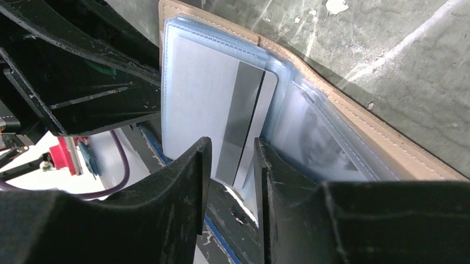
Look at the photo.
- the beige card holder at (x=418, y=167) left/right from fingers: Right: 6 centimetres
